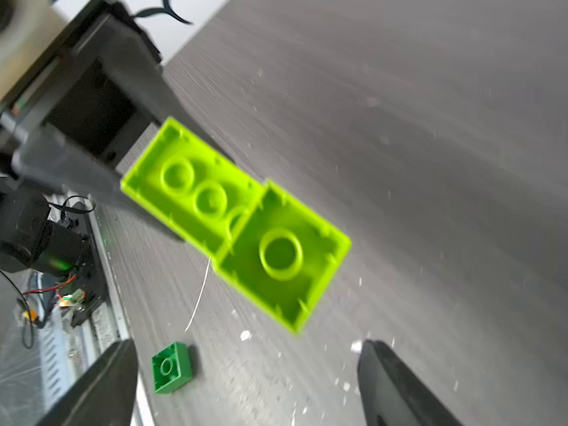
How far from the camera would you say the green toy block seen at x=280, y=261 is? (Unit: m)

0.119 metres.

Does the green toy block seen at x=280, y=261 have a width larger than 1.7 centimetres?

Yes.

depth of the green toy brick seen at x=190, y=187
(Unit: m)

0.131 metres.

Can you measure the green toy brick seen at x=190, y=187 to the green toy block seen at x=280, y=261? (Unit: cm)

4.3 centimetres.

